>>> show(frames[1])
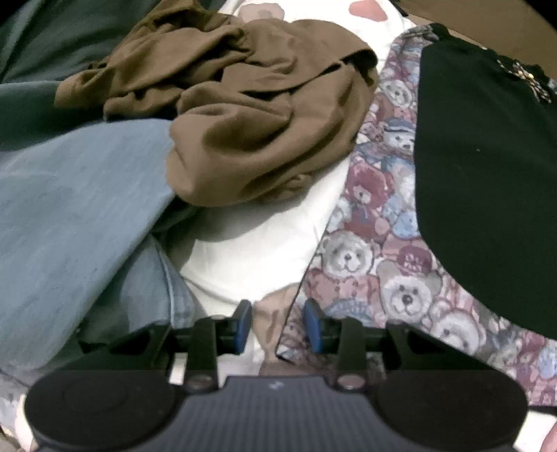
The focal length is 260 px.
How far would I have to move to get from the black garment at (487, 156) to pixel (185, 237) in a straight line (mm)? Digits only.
285
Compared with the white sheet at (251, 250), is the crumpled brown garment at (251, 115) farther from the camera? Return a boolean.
False
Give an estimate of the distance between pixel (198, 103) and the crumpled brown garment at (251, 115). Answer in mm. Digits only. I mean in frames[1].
52
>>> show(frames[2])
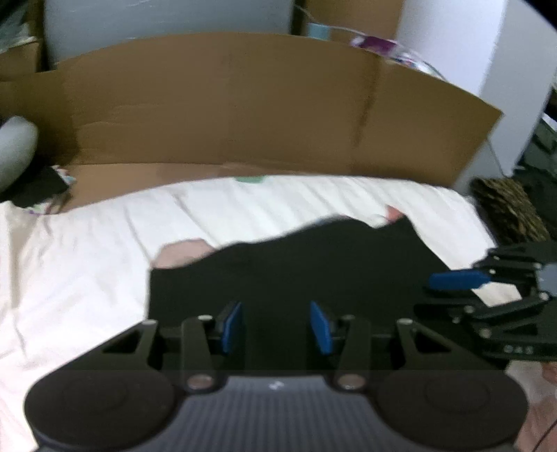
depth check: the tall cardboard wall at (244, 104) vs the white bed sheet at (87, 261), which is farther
tall cardboard wall
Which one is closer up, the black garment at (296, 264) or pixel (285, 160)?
black garment at (296, 264)
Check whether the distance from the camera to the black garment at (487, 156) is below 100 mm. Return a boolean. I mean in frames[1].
False
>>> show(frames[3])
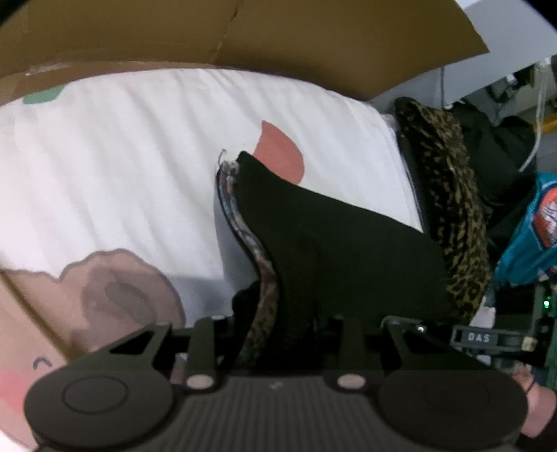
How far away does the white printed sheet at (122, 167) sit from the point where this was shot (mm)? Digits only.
153
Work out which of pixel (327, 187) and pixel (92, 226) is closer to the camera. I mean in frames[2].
pixel (92, 226)
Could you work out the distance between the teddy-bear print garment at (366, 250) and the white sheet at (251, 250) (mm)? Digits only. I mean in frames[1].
82
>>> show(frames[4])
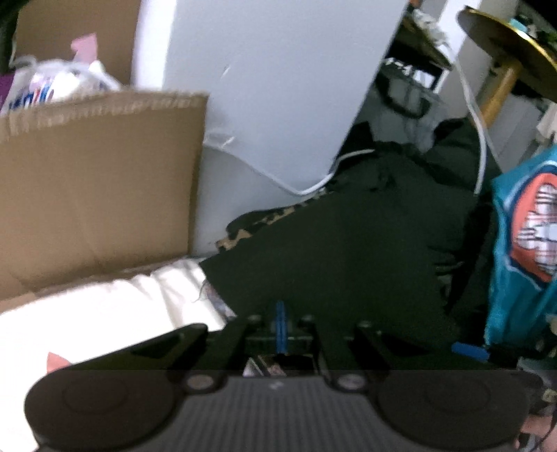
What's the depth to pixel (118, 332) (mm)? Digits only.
235
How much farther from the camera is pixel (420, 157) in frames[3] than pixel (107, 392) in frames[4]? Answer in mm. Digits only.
228
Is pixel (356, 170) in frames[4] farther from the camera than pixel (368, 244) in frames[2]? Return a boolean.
True
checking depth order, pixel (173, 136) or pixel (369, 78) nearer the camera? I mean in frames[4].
pixel (173, 136)
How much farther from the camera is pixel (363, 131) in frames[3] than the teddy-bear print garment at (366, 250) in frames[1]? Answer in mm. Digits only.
116
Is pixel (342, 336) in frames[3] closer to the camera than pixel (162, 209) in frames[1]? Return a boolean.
True
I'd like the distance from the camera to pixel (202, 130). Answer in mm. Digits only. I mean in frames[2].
412
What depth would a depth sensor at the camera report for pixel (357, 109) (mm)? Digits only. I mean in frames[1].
198
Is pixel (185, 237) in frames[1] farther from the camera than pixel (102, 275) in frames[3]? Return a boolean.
True
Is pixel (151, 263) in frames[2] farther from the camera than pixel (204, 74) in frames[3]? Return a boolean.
True
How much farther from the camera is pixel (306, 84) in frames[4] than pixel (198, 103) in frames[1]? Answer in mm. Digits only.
60
